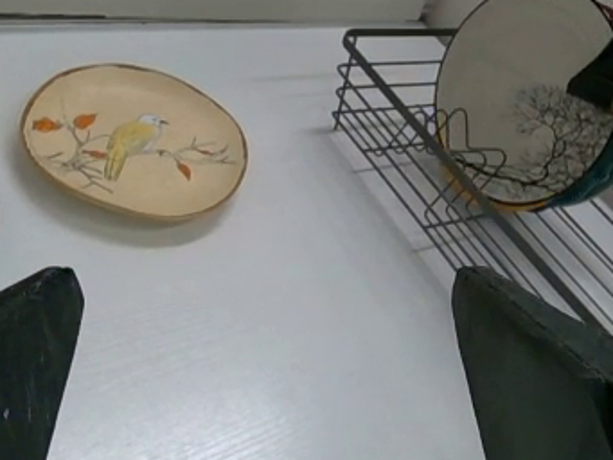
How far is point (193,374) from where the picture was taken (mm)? Maybe 496 mm.
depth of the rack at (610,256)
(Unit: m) 0.792 m or so.
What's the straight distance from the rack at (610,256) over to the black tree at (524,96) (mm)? 237 mm or so.
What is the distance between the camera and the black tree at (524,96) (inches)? Estimated at 26.5 in.
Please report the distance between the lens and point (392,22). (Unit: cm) Looks like 105.9 cm.
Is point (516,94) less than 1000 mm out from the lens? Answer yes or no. Yes
